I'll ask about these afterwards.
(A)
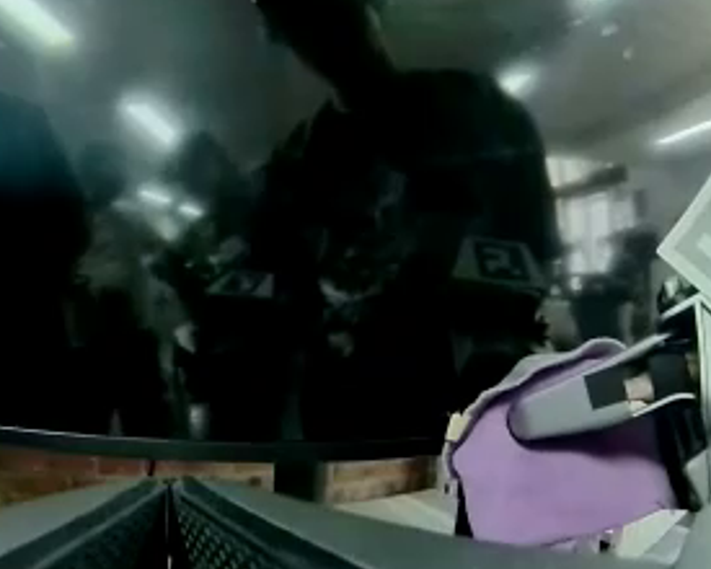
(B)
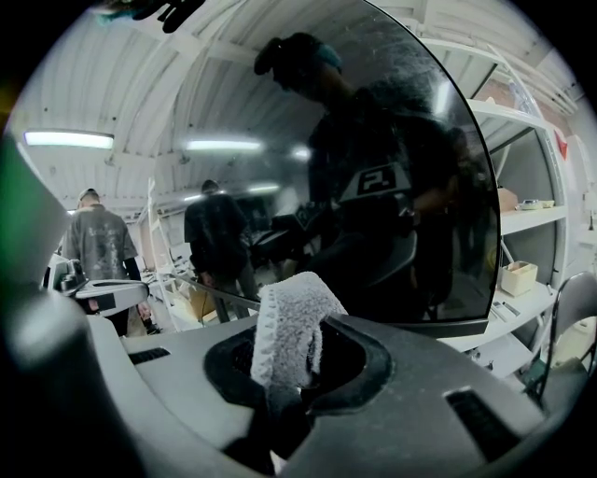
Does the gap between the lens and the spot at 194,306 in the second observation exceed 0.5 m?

yes

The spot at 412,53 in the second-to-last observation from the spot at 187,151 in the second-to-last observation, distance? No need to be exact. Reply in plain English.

That's roughly 0.18 m.

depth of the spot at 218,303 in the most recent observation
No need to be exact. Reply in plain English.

About 0.63 m.

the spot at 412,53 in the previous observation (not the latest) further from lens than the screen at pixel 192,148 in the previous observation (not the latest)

yes

